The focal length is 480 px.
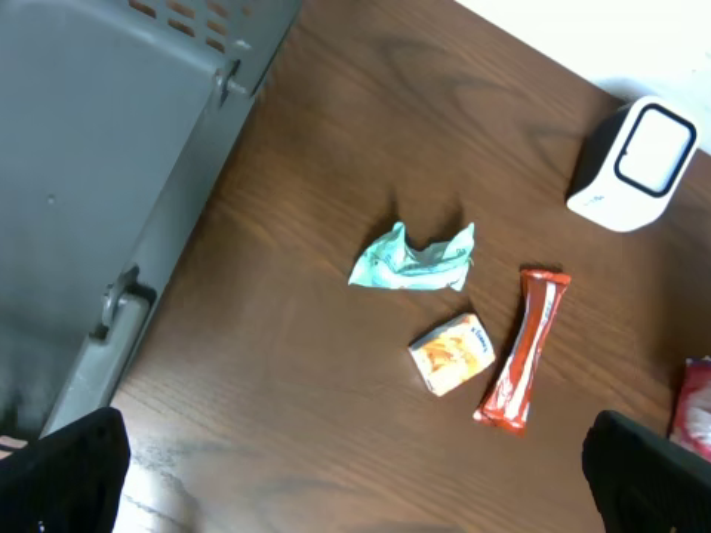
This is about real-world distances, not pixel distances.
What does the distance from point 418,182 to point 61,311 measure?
1.171ft

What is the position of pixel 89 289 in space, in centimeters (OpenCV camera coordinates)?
(-22.3, 1.9, 40.0)

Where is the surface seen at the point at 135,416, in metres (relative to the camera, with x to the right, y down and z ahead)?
(-0.195, 0.133, 0.422)

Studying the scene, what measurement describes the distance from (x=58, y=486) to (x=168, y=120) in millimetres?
407

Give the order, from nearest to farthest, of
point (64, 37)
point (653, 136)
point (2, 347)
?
point (2, 347) → point (64, 37) → point (653, 136)

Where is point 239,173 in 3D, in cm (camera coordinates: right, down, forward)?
(-11.4, -9.1, 47.1)

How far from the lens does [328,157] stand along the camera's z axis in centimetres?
49.5

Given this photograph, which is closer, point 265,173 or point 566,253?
point 265,173

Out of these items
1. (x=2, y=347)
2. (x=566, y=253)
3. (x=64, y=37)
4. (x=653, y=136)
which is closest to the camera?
(x=2, y=347)

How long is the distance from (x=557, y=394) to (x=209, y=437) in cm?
36.5

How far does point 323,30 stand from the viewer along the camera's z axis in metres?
0.51

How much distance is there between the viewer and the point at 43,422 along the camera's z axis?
0.38 m

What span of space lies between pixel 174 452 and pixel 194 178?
0.27m

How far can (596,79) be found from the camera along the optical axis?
1.905 feet

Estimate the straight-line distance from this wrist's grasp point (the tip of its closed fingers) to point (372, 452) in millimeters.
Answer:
403

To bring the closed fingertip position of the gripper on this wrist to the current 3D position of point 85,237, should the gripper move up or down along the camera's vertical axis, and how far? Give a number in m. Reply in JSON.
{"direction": "up", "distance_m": 0.058}

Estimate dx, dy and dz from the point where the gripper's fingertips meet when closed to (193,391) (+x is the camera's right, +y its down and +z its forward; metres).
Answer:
(-0.146, 0.080, 0.342)

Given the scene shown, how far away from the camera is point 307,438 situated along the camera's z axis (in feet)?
1.50

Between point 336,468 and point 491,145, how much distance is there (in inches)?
14.98

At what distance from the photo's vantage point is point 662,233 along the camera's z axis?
0.58m

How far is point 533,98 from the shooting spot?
0.56m

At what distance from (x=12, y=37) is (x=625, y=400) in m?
0.71

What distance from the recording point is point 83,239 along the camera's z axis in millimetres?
403

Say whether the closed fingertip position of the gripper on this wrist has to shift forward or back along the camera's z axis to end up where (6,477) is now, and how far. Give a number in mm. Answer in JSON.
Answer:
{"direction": "back", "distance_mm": 28}

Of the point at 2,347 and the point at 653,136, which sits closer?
the point at 2,347

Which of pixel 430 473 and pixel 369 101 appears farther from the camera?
pixel 369 101

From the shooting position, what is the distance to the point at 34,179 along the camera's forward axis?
39.8 cm
